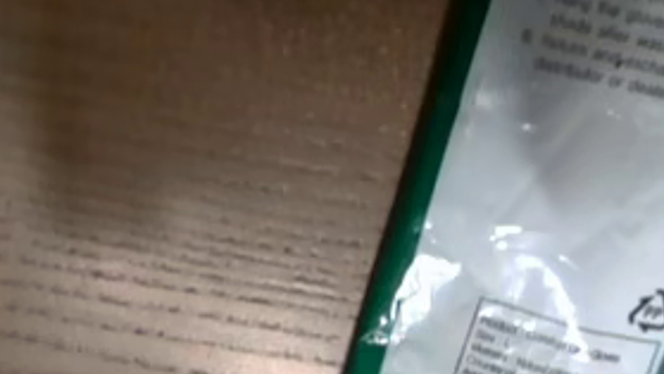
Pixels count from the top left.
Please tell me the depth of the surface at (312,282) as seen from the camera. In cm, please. 14.3 cm
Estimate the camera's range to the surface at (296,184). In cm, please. 13.7 cm
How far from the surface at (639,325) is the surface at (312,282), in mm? 58 mm
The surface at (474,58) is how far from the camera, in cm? 12.6 cm
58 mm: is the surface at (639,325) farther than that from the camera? yes
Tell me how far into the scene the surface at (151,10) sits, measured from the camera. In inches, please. 5.0 in
